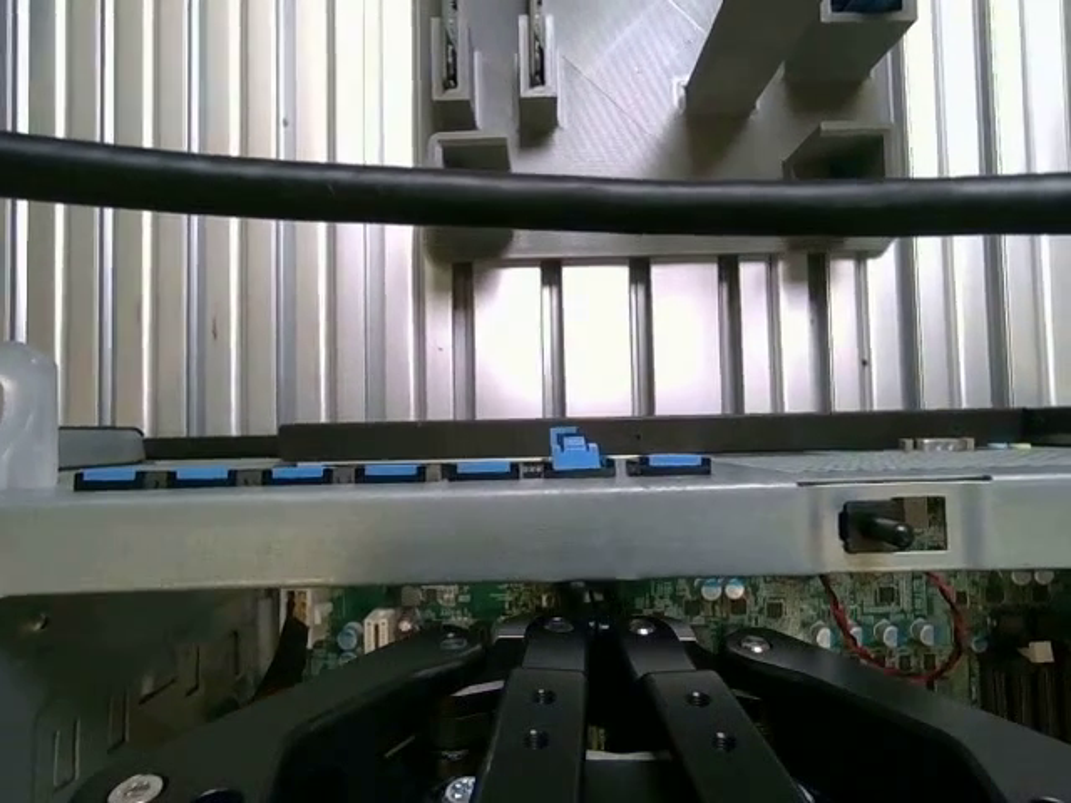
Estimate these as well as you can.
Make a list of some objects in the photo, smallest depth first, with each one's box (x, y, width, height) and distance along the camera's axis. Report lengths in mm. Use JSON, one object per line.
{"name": "black toggle switch", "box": [840, 502, 75, 50], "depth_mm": 116}
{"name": "blue plastic clip", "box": [271, 465, 55, 18], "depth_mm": 138}
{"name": "blue plastic clip", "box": [365, 463, 55, 15], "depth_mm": 140}
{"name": "blue plastic clip", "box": [174, 465, 55, 18], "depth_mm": 140}
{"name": "blue plastic clip", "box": [80, 467, 57, 16], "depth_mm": 141}
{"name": "blue plastic clip", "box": [648, 453, 55, 15], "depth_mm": 144}
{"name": "blue plastic clip", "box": [551, 427, 51, 45], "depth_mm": 151}
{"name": "green circuit board", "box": [308, 572, 763, 131], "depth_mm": 265}

